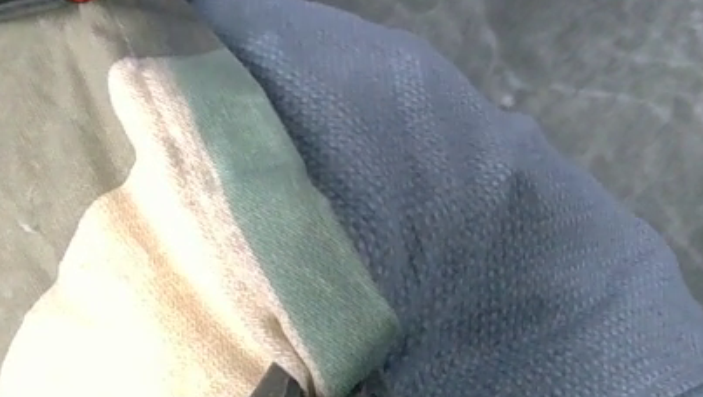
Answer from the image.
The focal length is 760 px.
**Question:** Could you estimate how far the spot at (602, 60) is from the camera?
**Answer:** Around 21.2 in.

**Question:** Could you estimate how far the spot at (681, 42) is from the camera?
**Answer:** Around 20.8 in.

**Question:** Could you estimate how far the spot at (163, 333) is from the camera?
**Answer:** Around 5.6 in.

**Question:** Could you estimate how far the spot at (592, 298) is from the camera?
**Answer:** Around 5.7 in.

**Question:** Could you estimate how far the spot at (423, 350) is from the camera?
**Answer:** Around 5.4 in.

